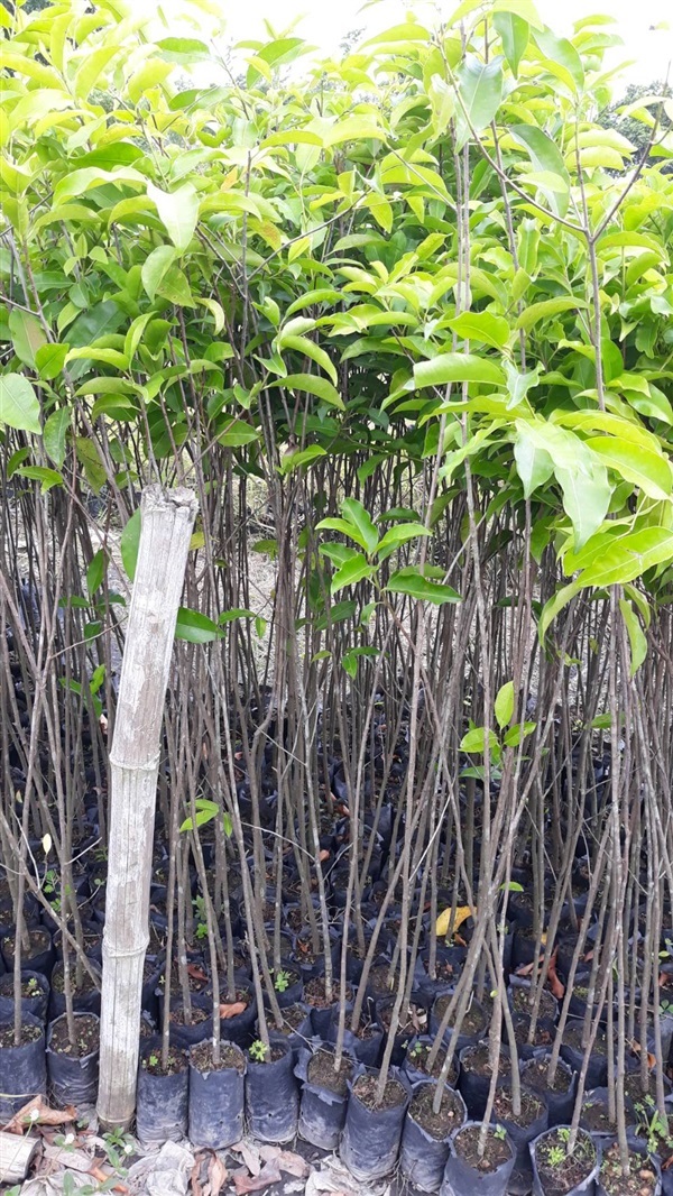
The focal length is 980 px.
At its longest, the weathered bamboo stake @ 137,787 measures roughly 84 cm.
The width across the black plastic pot @ 217,1104 works out to 8 cm.
The actual length of the black plastic pot @ 217,1104 is close to 17 cm.
The weathered bamboo stake @ 137,787 is approximately 6 cm in width.
The weathered bamboo stake @ 137,787 lies at roughly 132 cm from the camera.
In camera coordinates, the black plastic pot @ 217,1104 has a depth of 151 cm.
